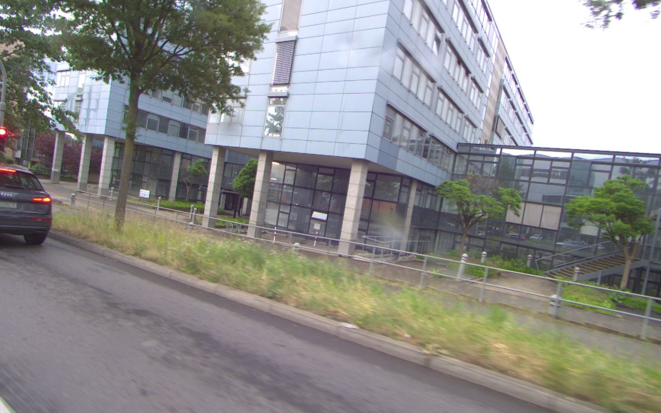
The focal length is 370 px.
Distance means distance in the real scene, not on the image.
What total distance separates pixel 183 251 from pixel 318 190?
2178cm

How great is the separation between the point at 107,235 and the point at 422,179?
2202cm

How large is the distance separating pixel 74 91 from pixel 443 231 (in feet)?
138

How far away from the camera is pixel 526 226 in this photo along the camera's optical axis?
28.6 m

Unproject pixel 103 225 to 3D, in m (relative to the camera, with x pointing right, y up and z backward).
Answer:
(-5.74, -0.46, -9.37)

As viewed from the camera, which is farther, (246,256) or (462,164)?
(462,164)

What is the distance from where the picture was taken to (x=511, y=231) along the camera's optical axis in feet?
95.8

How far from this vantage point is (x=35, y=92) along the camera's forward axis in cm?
2298

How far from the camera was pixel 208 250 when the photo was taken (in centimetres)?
775

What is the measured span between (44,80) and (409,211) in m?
24.8

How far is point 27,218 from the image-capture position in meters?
7.40

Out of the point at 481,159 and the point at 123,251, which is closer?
the point at 123,251

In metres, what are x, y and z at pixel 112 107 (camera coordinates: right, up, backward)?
(-21.71, 9.43, -37.15)

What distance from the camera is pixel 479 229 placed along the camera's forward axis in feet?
101

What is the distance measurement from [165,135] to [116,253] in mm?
38007

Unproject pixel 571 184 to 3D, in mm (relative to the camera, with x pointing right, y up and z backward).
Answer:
(17973, 1573, -27189)

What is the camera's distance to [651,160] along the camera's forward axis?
24.7m

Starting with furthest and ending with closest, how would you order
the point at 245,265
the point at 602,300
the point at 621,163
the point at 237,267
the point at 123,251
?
1. the point at 621,163
2. the point at 602,300
3. the point at 123,251
4. the point at 245,265
5. the point at 237,267

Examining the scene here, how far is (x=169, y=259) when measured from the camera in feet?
24.6

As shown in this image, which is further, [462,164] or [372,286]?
[462,164]

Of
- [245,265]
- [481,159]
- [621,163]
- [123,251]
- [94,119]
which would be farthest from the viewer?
[94,119]

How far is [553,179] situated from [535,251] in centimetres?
550

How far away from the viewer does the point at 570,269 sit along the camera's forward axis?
931 inches
